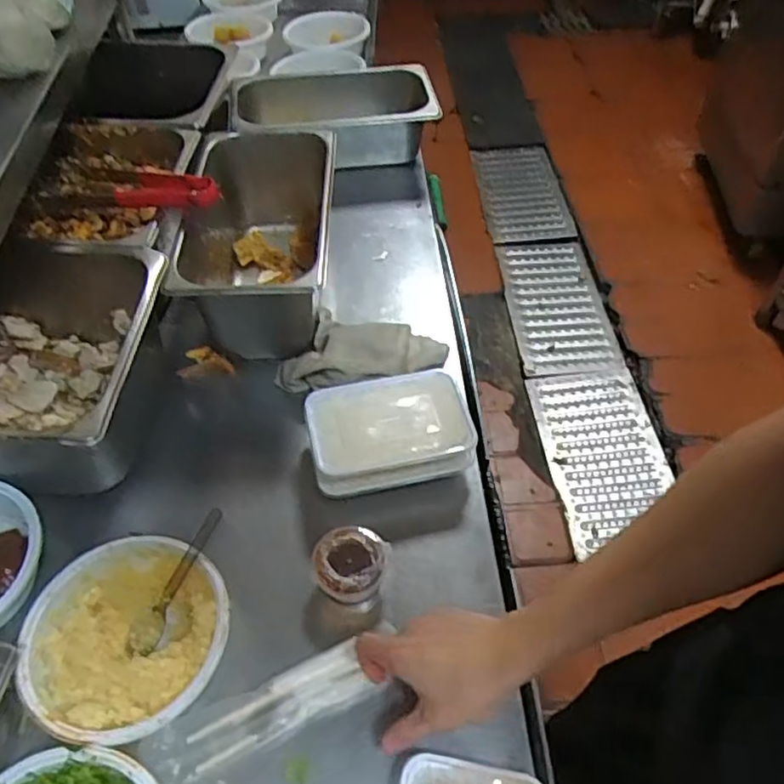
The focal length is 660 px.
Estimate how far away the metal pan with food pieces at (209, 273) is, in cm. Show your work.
Edges: (247, 134), (247, 359)
Physical size ≈ 29.2 cm
Size in pixels = 359 - 134 = 225 px
Depth = focal length * physical size / size in pixels = 660 * 29.2 / 225 = 85.7 cm
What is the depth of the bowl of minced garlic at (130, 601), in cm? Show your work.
Edges: (18, 640), (228, 640)
Physical size ≈ 18.4 cm
Size in pixels = 228 - 18 = 210 px
Depth = focal length * physical size / size in pixels = 660 * 18.4 / 210 = 57.8 cm
